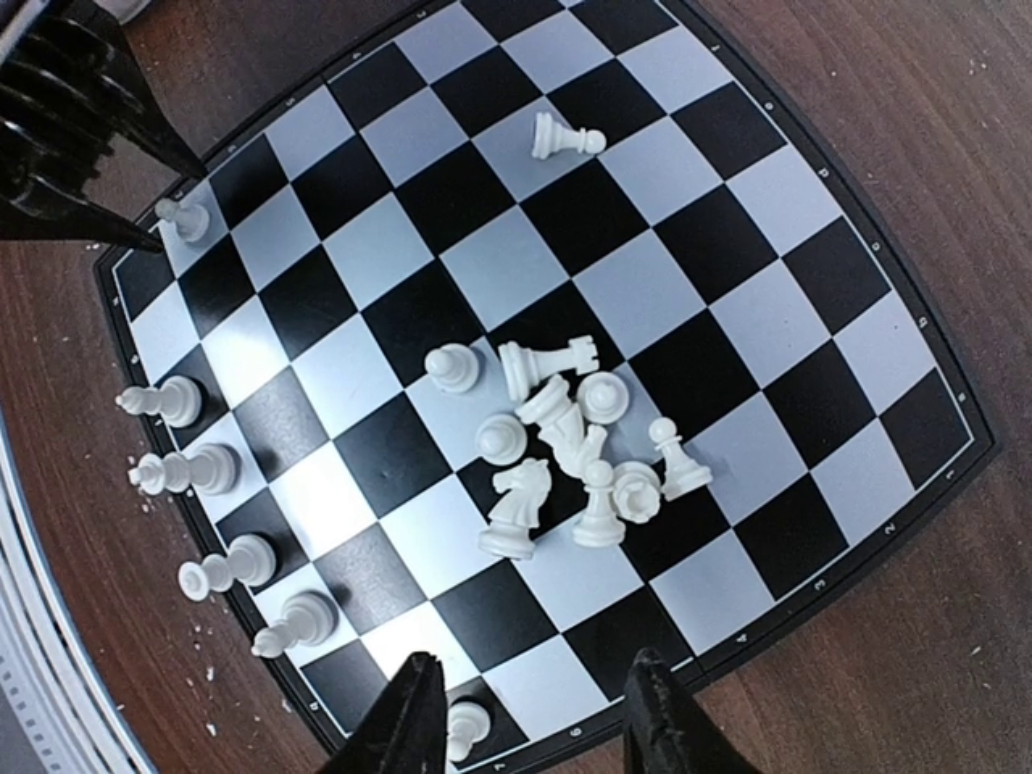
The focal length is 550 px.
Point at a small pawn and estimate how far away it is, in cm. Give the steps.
Position in the image: (453, 366)
Endpoints: (431, 380), (476, 357)
Span in pixels = sqrt((476 - 431)^2 + (380 - 357)^2) = 51 px
Actual span ≈ 1.6 cm
Depth = focal length * actual span / span in pixels = 550 * 1.6 / 51 = 17.3 cm
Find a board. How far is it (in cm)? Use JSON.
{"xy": [389, 221], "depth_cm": 18.1}
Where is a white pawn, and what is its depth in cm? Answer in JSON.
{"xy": [686, 476], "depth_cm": 15.0}
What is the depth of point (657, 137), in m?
0.172
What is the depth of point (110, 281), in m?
0.197
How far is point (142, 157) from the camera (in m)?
0.219
